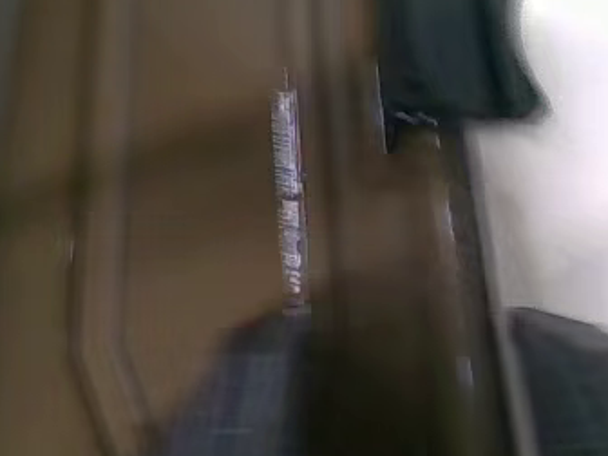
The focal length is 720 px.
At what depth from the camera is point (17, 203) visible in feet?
0.347

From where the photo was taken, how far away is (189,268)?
0.103m

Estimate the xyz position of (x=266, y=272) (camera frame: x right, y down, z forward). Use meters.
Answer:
(-0.005, 0.007, 0.103)

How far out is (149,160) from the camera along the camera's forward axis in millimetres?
110

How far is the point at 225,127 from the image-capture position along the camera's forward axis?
0.114 m

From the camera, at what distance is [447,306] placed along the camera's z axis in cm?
9.9

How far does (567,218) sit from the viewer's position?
0.136 m

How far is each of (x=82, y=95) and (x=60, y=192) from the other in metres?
0.018

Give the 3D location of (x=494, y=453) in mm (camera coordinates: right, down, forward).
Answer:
(24, 28, 86)

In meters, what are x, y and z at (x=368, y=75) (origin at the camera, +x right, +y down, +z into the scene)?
(0.010, -0.024, 0.117)

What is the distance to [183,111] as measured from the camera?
0.115 m

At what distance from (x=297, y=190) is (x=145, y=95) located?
0.097 feet

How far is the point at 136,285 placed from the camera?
0.332ft

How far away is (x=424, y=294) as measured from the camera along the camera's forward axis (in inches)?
3.92

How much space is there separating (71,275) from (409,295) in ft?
0.157

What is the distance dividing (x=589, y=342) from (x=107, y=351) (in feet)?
0.201
